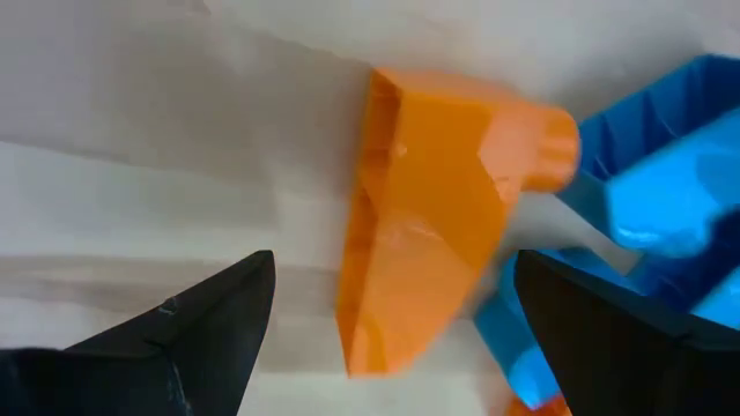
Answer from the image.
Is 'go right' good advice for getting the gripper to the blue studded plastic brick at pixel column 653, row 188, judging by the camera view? yes
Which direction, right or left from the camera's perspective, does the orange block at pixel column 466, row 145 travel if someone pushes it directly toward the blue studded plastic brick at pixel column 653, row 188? right
